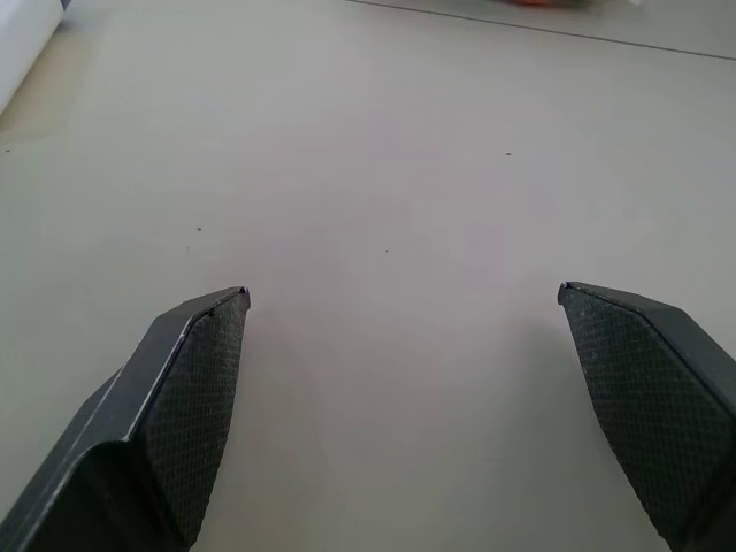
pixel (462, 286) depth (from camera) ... 11.6 centimetres
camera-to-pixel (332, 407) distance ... 9.7 centimetres
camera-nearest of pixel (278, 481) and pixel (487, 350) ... pixel (278, 481)
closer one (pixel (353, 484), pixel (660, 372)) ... pixel (660, 372)
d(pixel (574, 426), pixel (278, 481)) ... 6.1 centimetres
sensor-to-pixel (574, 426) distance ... 9.3 centimetres
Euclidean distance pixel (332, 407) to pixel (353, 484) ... 1.6 centimetres
